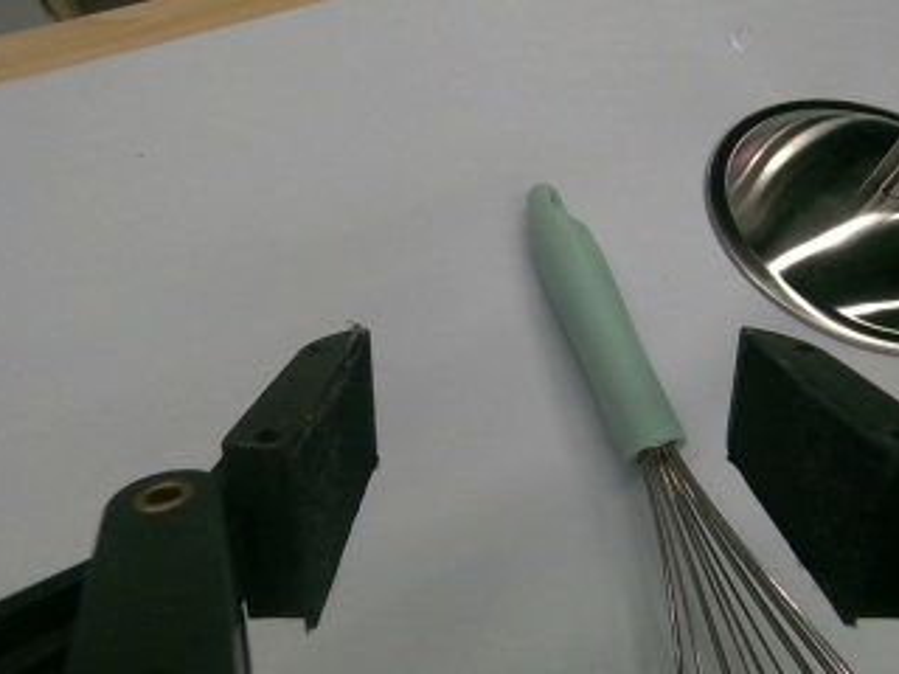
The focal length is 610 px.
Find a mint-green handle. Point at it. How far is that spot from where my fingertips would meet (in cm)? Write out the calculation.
Where the fingertips would meet: pixel (541, 377), depth ≈ 11.4 cm
Mint-green handle: pixel (605, 344), depth ≈ 21.0 cm
Forward = object depth - fingertip depth = 21.0 - 11.4 = 9.6 cm
Right of the fingertips ≈ 3.0 cm
Down from the fingertips ≈ -0.5 cm
Distance = √(forward² + right² + down²) = √(9.6² + 3.0² + (-0.5)²) = 10.1 cm
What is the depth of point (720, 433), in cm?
22.0
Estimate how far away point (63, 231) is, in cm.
25.7
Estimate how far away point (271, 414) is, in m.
0.076
